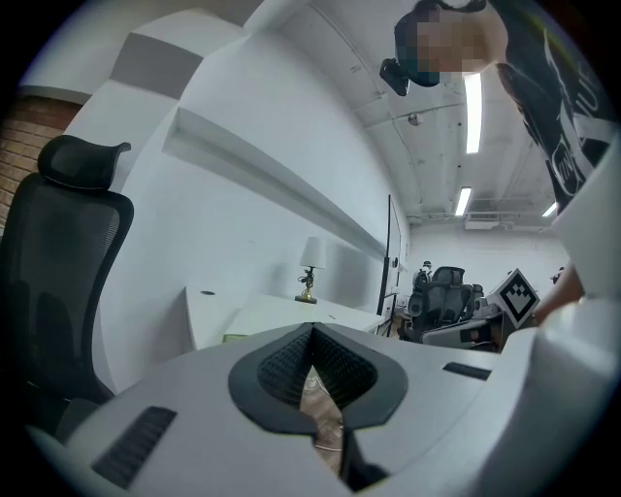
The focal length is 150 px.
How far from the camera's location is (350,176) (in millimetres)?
1353

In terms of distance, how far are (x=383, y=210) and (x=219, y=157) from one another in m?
2.209

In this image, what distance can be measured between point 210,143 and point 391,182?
3.139m

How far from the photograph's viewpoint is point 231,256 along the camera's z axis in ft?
2.363

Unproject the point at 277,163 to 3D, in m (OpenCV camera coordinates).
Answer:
(-0.190, -0.480, 0.749)

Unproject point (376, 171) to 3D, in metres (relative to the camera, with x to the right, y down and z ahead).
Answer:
(1.018, -1.190, 1.993)

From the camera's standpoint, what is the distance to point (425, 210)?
368.8 centimetres

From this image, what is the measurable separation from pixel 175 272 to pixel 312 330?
74.3 centimetres

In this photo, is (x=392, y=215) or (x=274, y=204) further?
(x=392, y=215)

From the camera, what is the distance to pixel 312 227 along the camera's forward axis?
1.176 metres

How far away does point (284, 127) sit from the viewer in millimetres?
757

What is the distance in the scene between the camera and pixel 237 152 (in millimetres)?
677

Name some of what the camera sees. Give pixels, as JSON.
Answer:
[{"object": "folder", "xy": [234, 338]}]

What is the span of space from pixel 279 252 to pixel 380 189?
1.941 m

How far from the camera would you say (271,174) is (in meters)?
0.856

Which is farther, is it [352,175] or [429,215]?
[429,215]

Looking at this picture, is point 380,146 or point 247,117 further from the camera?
point 380,146

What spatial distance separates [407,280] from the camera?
168.52 inches
